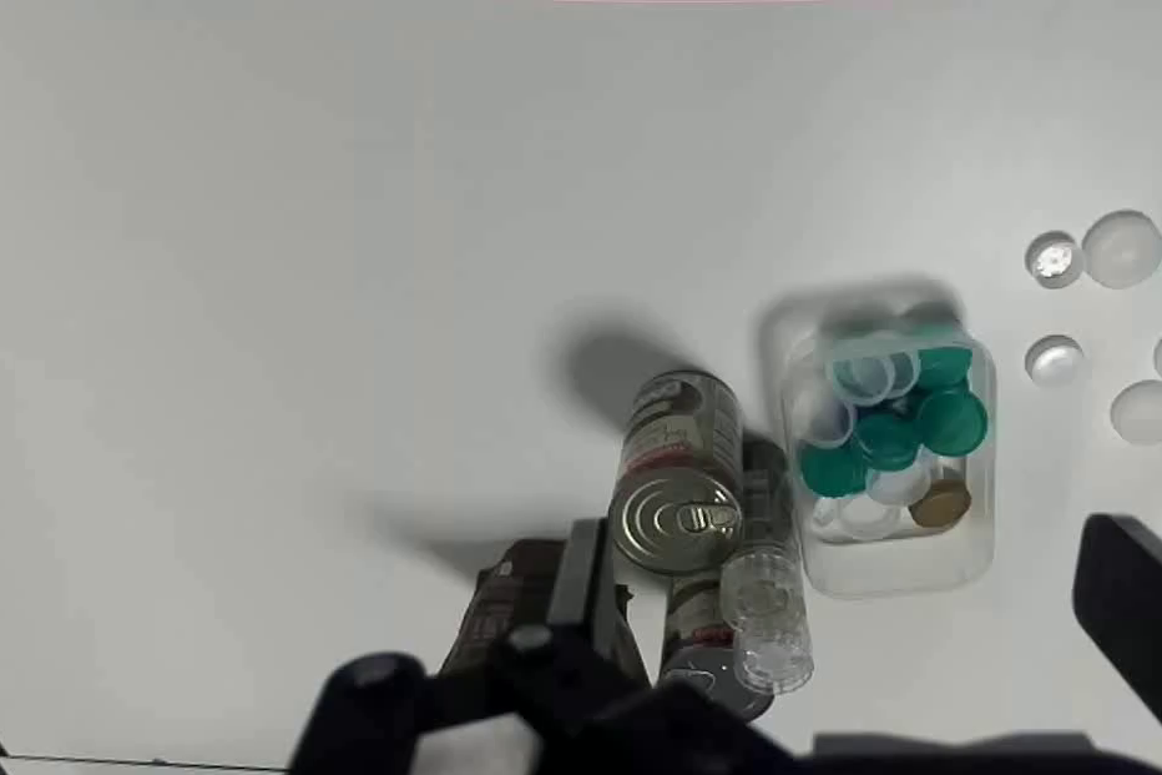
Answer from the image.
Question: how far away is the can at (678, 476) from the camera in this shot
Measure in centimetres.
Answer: 44.4 cm.

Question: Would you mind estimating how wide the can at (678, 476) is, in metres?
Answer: 0.066 m.

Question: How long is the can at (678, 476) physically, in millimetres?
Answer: 126 mm.

